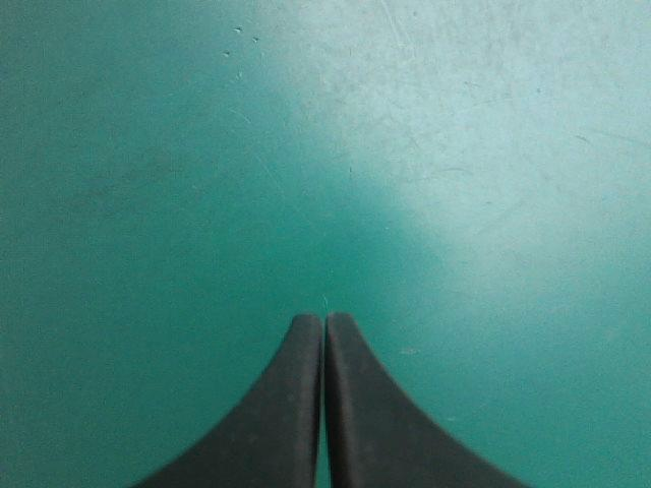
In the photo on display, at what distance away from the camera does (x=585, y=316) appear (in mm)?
244

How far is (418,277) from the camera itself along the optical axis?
251 mm

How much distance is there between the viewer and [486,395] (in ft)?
0.821

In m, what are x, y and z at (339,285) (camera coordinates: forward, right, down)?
(0.254, 0.009, 0.034)

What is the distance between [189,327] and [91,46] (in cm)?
15.2

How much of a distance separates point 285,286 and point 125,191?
9.6 cm

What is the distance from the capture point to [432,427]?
0.073 metres

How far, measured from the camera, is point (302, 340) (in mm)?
100

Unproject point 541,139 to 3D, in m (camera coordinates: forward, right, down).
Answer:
(0.244, 0.106, -0.038)

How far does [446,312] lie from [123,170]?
0.179 metres

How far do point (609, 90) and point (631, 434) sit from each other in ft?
0.542

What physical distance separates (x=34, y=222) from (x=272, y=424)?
0.240 m

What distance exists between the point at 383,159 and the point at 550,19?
0.100 m

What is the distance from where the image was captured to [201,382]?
0.263 meters

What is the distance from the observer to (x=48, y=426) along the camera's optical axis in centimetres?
27.1

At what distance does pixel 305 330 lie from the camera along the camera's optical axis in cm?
10.5

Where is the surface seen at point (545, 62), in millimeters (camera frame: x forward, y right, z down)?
(240, 106, -74)

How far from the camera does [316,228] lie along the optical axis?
25.4 centimetres
